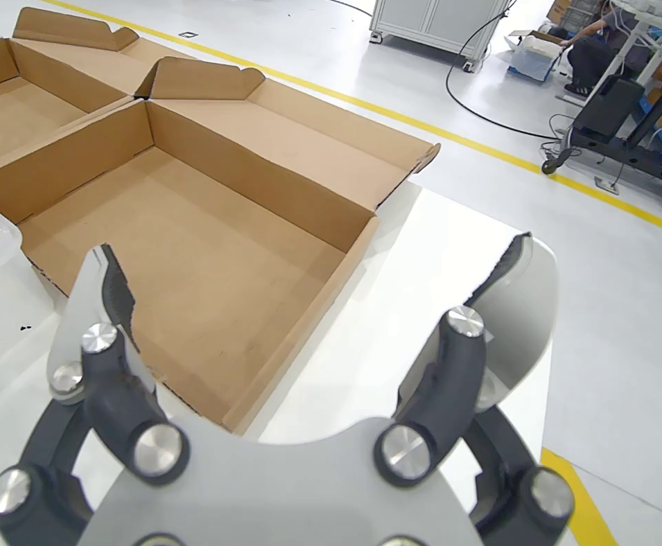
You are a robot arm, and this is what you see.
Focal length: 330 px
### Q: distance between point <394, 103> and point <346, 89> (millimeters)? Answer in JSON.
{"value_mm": 322}

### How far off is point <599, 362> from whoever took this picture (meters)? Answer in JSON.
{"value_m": 1.106}

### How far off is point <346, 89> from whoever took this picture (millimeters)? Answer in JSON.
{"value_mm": 1982}

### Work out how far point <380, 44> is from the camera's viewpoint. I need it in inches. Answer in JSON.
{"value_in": 104.5}

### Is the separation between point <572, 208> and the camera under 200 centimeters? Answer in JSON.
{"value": true}

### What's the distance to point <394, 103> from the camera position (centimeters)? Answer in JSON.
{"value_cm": 197.4}

